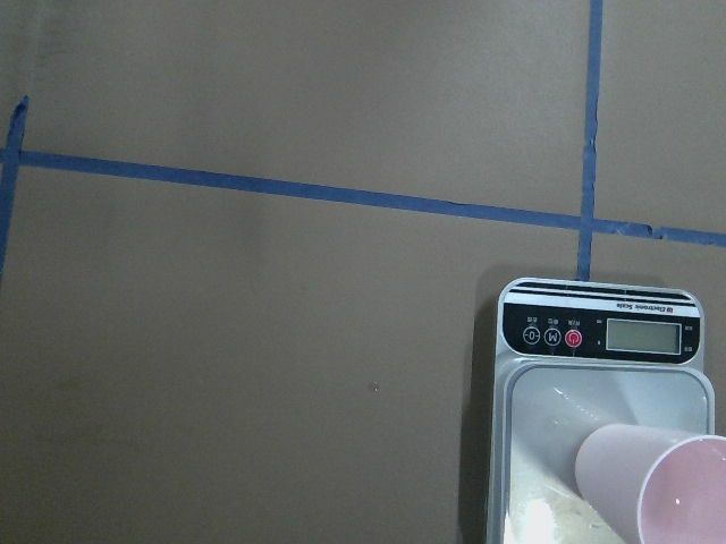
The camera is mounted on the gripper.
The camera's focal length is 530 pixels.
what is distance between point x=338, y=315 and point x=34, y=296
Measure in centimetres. about 20.0 centimetres
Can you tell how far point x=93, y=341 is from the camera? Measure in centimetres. about 34.8 centimetres
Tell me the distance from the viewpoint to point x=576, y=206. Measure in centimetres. about 38.5 centimetres
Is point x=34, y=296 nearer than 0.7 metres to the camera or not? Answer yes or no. yes
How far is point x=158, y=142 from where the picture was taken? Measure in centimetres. about 36.0 centimetres
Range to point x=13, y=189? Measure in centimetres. about 34.9 centimetres
